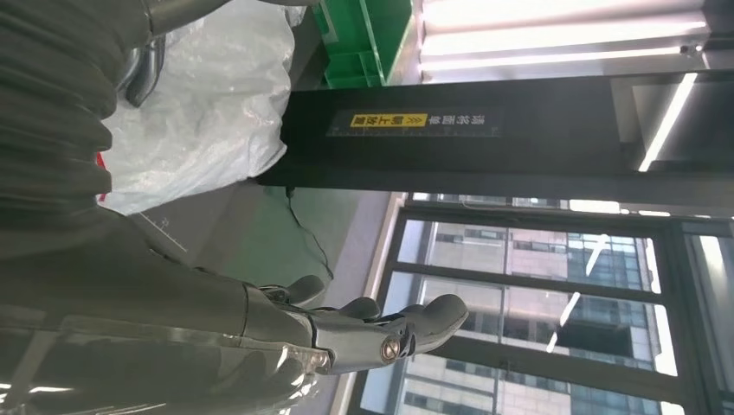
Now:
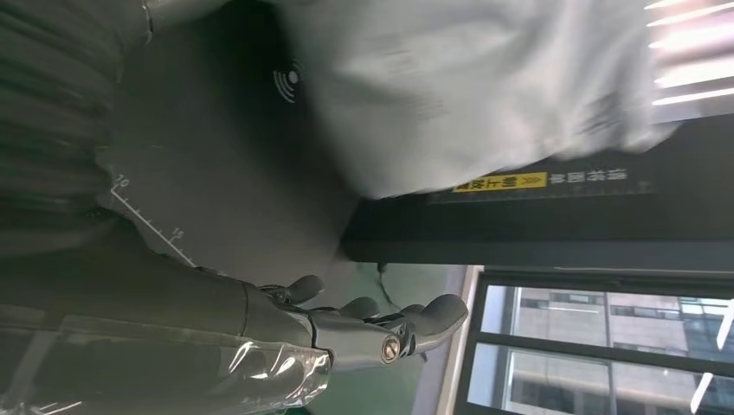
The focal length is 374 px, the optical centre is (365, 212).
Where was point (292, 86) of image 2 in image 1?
hidden
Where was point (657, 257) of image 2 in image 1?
[493, 186]
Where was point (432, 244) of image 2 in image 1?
[327, 171]
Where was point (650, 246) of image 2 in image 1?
[489, 178]
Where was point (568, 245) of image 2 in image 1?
[432, 175]
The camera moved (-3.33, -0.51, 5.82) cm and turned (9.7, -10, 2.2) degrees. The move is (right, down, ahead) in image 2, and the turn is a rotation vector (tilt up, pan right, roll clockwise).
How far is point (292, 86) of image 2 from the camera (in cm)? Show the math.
In image 1: hidden, so can't triangulate
Depth ~ 36.1 cm
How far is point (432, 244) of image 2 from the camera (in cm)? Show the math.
In image 1: (327, 171)
Lens distortion: small
Corrected for the turn = (327, 171) rotated by (-9.7, 10, -2.2) degrees = (392, 235)
Disparity in x = 392 - 432 = -40 px
Pixels from centre = 392 - 365 = 27 px
Depth = (focal length * move right - pixels from centre * move ahead) / disparity = (374 * (-3.33) - 27 * 5.82) / (-40) = (-1245.42 - 157.14) / (-40) = -1402.56 / (-40) = 35.1 cm
